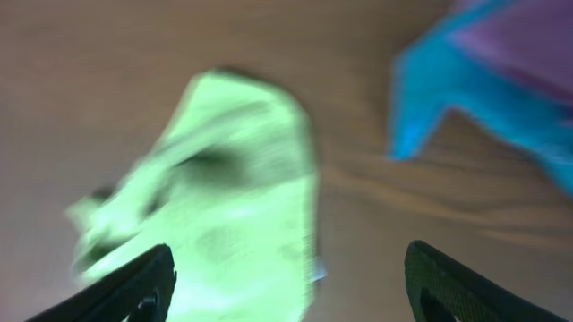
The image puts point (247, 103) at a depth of 28.0 centimeters.
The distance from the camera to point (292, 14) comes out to 27.7 centimeters.
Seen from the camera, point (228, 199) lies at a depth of 27.7 centimeters.
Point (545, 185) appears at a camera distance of 25.3 centimeters.
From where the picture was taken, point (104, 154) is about 29.5 centimeters away.
